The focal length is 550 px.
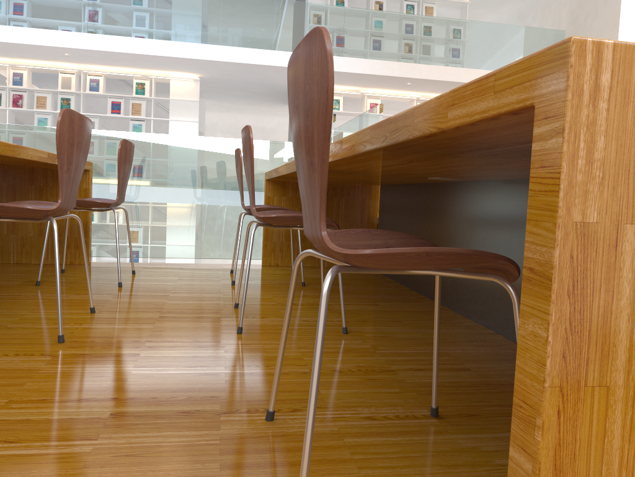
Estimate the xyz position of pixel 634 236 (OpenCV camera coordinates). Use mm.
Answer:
(274, -1, 475)

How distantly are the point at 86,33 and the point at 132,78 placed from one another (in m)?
1.49

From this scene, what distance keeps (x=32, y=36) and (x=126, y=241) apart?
556 cm

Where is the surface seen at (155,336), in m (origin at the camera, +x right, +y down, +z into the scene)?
(-0.51, 0.31, 1.75)

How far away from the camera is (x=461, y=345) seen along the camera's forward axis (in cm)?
181

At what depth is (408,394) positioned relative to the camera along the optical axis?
4.36 ft

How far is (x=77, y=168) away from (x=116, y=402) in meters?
0.90

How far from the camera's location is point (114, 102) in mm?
8823

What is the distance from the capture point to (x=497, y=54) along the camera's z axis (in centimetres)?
872

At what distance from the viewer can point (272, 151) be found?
11.8 ft

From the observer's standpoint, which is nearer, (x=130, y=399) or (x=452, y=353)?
(x=130, y=399)

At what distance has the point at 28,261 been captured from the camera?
3180mm

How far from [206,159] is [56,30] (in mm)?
5437

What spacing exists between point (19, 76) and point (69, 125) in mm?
8211

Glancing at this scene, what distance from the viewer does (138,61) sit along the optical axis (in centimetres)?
818

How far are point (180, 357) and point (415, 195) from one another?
1706 millimetres

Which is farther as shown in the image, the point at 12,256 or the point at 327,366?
the point at 12,256

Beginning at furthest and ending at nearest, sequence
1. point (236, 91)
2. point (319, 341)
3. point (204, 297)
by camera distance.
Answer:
point (236, 91), point (204, 297), point (319, 341)

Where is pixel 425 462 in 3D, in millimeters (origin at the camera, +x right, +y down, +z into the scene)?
(194, 401, 986)

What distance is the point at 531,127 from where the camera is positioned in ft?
2.10

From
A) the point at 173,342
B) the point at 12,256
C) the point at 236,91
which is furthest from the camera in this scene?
the point at 236,91

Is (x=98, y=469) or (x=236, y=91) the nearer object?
(x=98, y=469)

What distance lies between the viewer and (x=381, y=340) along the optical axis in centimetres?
182
